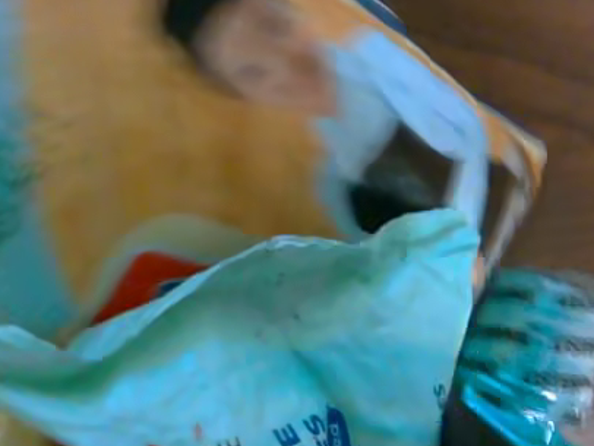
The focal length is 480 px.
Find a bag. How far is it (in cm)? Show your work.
Location: (255, 392)
Edge pixels: (31, 424), (457, 350)
Apparent size = √((457 − 31)² + (424 − 350)²) = 432 px
Physical size ≈ 6.3 cm
Distance from the camera = focal length × physical size / apparent size = 480 × 6.3 / 432 = 7.0 cm
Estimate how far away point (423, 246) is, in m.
0.08
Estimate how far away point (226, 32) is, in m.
0.10
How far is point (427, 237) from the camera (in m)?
0.08
